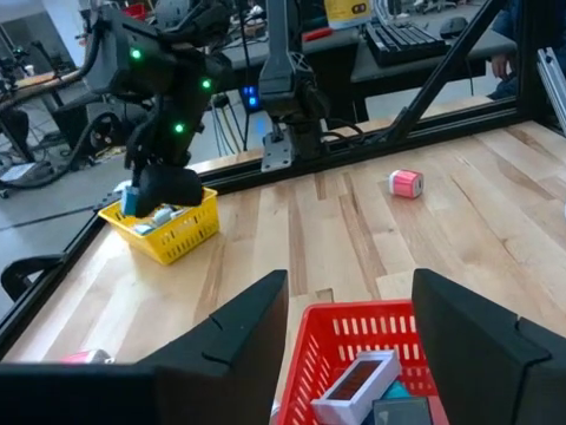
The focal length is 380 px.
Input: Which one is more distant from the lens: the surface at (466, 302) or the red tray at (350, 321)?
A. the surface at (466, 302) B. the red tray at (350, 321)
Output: B
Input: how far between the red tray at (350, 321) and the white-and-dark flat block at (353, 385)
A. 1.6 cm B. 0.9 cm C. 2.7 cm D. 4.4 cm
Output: D
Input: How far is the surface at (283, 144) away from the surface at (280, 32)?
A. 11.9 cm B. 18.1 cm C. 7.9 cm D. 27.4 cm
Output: B
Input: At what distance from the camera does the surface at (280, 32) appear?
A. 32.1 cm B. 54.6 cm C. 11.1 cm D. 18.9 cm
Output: B
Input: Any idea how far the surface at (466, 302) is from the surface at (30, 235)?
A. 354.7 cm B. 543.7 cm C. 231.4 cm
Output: A
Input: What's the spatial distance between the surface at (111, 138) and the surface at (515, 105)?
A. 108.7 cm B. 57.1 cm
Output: B
